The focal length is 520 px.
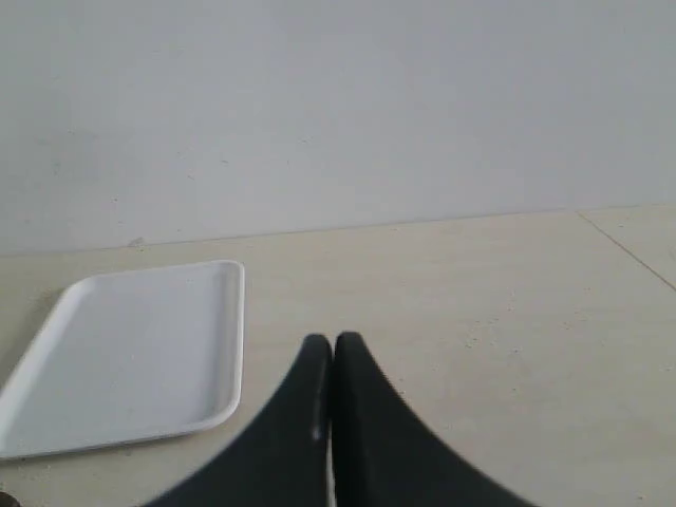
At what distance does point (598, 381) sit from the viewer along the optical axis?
407 mm

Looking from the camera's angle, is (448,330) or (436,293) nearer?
(448,330)

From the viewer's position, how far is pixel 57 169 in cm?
63.6

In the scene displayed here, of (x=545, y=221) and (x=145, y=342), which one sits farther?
(x=545, y=221)

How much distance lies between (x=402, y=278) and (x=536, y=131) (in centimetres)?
26.4

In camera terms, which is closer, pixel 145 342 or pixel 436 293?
pixel 145 342

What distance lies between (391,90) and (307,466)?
0.59 metres

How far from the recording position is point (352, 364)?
3.89 inches

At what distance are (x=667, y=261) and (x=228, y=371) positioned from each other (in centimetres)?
47.2

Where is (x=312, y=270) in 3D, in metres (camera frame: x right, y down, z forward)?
(-0.027, 0.045, 0.597)

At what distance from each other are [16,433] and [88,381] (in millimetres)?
63

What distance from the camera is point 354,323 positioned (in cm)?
49.6

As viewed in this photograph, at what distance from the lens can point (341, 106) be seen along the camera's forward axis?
24.50 inches

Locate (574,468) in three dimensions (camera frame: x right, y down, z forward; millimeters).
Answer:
(153, 153, 338)

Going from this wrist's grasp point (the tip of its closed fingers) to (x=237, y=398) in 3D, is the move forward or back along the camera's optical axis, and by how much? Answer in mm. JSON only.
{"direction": "forward", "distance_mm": 284}

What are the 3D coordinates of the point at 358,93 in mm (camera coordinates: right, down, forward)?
(27, -163, 616)

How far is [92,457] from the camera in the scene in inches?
14.65

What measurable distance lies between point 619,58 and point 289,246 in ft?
1.48

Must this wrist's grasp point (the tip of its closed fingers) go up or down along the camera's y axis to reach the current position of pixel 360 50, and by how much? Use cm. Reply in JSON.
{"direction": "up", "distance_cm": 23.8}

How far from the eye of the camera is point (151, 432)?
38.2 centimetres

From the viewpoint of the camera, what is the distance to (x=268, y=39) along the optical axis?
0.58m

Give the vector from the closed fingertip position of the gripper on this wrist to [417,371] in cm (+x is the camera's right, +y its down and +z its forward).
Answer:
(6.8, 8.3, 31.0)

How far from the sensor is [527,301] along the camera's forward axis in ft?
1.68

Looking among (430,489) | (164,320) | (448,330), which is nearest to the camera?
(430,489)

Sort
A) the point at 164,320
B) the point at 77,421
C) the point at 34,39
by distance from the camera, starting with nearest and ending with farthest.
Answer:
the point at 77,421 < the point at 164,320 < the point at 34,39

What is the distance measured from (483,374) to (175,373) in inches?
10.12

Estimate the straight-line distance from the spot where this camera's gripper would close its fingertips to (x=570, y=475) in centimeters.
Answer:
28.8
